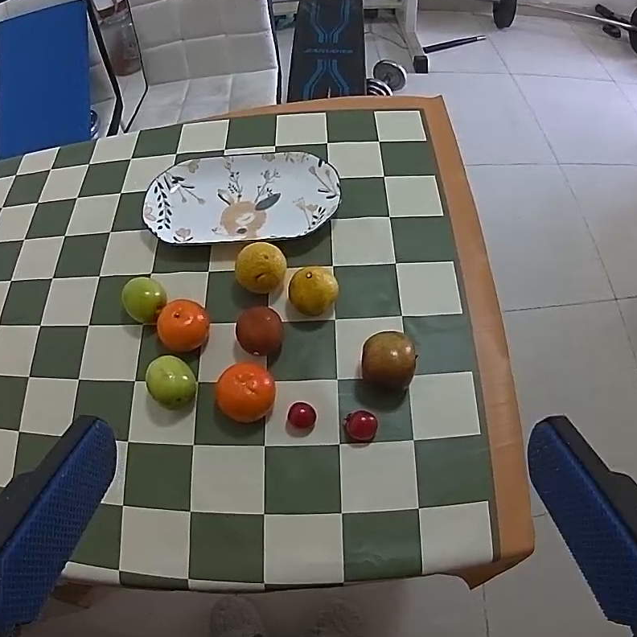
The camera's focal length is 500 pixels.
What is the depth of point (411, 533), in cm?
45.2
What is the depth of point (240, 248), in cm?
65.0
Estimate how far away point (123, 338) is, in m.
0.585
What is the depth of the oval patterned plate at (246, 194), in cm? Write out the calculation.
True size ≈ 27.7 cm
Edge pixels: (144, 203), (340, 191)
Apparent size = sqrt((340 - 144)^2 + (203 - 191)^2) = 196 px
Depth = focal length * true size / apparent size = 500 * 27.7 / 196 = 70.7 cm
